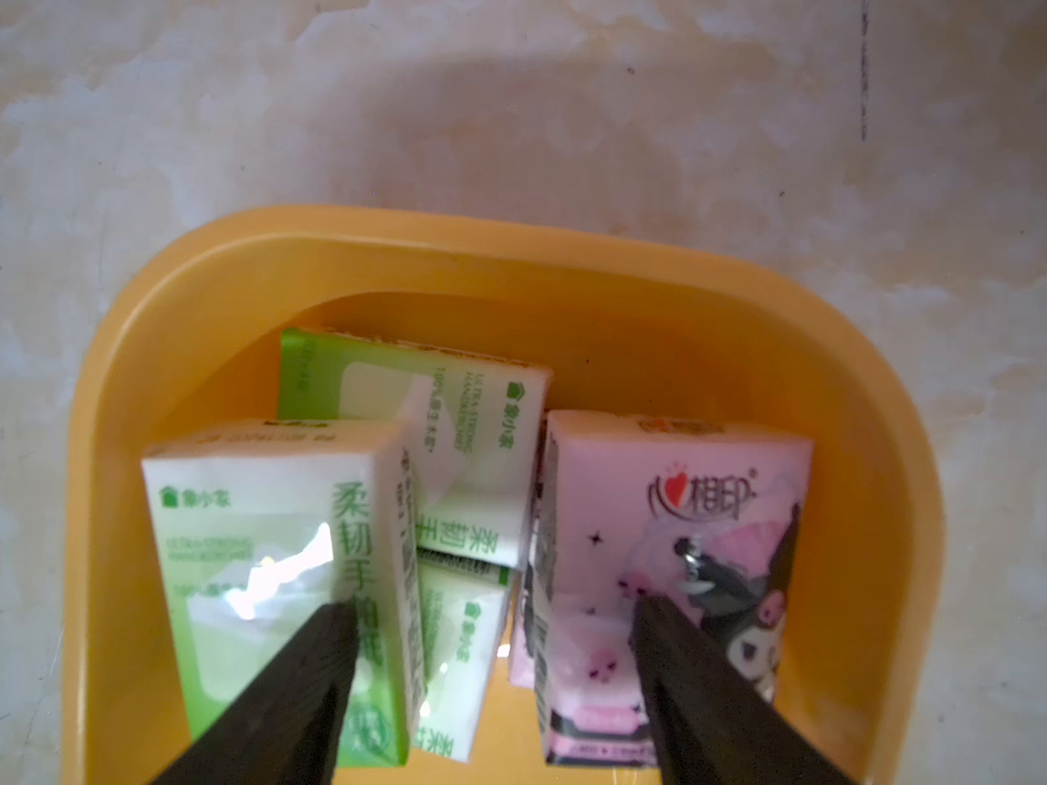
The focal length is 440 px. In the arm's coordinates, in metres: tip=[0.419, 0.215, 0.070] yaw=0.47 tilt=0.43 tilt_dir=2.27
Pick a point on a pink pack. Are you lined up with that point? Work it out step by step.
Pink pack: pixel (673, 517)
Going straight down, the gripper lands at: (499, 582)
Offset right in the image ≈ 0.036 m
Offset up in the image ≈ 0.027 m
Image right, in the arm's axes = (cos(yaw), sin(yaw)) = (cos(0.47), sin(0.47)) = (0.892, 0.453)
Image up, in the arm's axes = (-sin(yaw), cos(yaw)) = (-0.453, 0.892)
Move = offset right × image right + offset up × image up = 0.036 × (0.892, 0.453) + 0.027 × (-0.453, 0.892) = (0.020, 0.040) m
New position = tip + move = (0.419, 0.215) + (0.020, 0.040) = (0.439, 0.255) m
Distance to move = √(0.020² + 0.040²) = 0.045 m
Lined up (within 0.02 m)? 0.045 ≥ 0.02, so no
